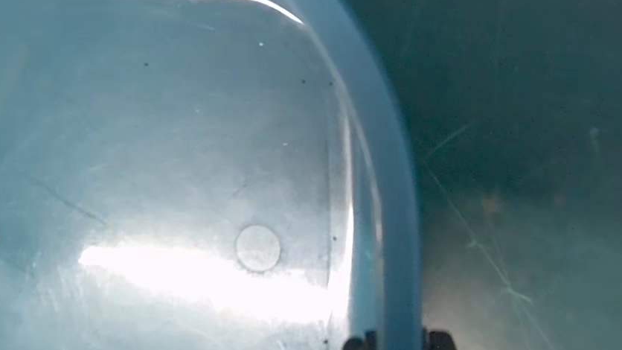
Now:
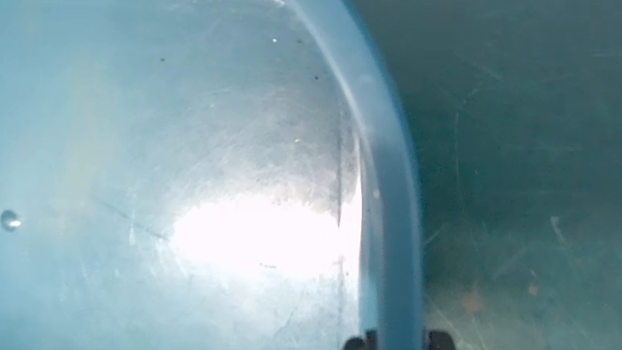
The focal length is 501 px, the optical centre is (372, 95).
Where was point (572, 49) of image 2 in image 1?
out of view
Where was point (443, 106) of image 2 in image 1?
out of view
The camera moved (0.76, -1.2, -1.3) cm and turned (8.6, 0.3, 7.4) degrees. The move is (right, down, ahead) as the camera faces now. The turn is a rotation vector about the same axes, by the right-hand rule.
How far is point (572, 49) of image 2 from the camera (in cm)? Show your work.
Same point in image 1: out of view, so can't triangulate
Depth ≈ 14.6 cm
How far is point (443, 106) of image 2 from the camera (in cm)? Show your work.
Same point in image 1: out of view, so can't triangulate
Depth ≈ 14.8 cm
